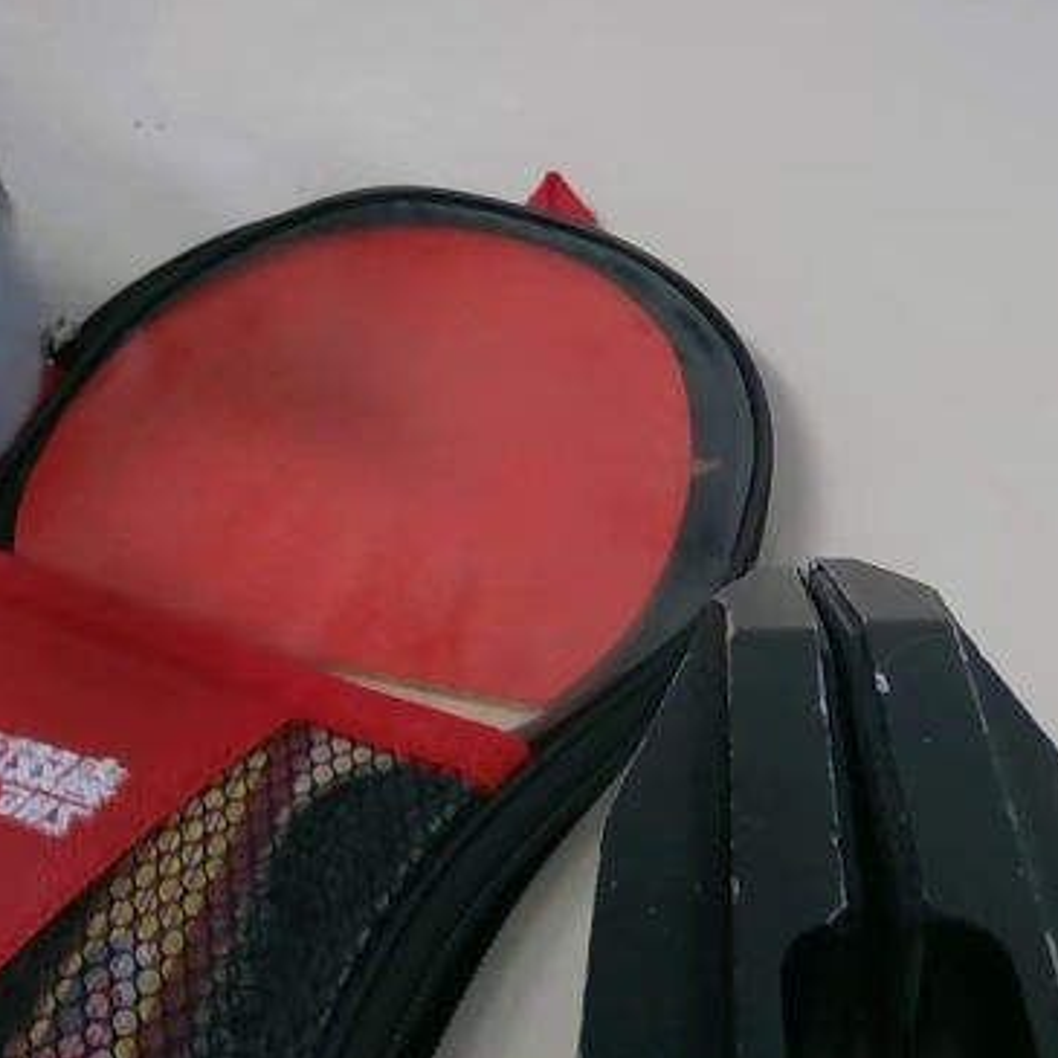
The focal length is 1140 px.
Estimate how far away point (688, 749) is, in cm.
7.2
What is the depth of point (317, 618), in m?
0.238
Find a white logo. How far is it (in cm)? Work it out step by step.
Position in the image: (53, 789)
Edges: (17, 822), (37, 740)
Size in pixels = √((37 − 17)² + (822 − 740)²) = 84 px
Real size ≈ 1.5 cm
Distance from the camera = focal length × real size / size in pixels = 1140 × 1.5 / 84 = 20.4 cm
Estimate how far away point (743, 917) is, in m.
0.060
